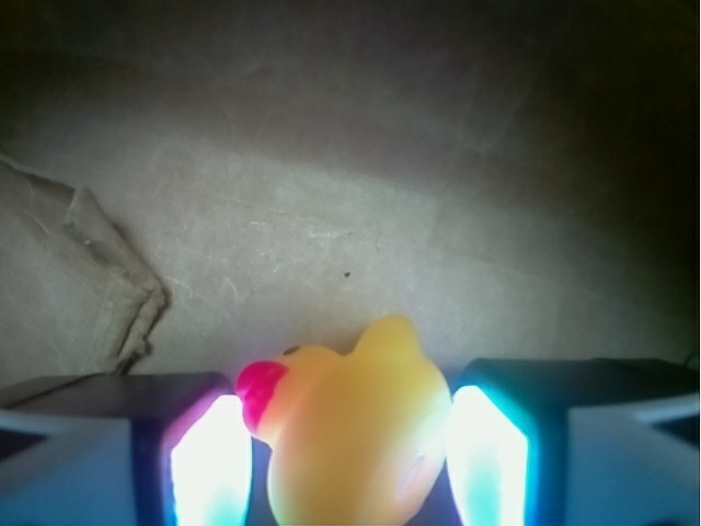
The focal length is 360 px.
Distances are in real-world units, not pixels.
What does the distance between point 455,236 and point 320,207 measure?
2.8cm

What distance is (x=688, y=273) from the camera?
0.255ft

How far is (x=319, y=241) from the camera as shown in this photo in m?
0.070

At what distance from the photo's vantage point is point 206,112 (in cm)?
6.8

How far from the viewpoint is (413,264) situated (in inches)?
2.84

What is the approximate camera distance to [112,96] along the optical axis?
0.218 feet

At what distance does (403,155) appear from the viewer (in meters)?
0.071

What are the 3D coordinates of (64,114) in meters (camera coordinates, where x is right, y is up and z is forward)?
(-0.052, 0.030, 0.066)

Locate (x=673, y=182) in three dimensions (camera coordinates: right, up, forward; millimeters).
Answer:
(74, 19, 71)

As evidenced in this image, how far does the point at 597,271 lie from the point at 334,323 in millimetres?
59

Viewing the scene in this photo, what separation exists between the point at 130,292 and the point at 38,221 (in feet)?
0.074

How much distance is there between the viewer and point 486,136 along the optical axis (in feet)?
0.229

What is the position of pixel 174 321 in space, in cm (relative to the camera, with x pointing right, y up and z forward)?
(-2.8, -1.0, 6.4)

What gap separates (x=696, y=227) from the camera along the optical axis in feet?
0.246

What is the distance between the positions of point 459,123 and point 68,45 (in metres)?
0.076

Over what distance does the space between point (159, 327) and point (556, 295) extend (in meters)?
0.079

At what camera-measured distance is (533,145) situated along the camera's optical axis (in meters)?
0.070

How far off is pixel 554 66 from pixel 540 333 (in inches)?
2.02
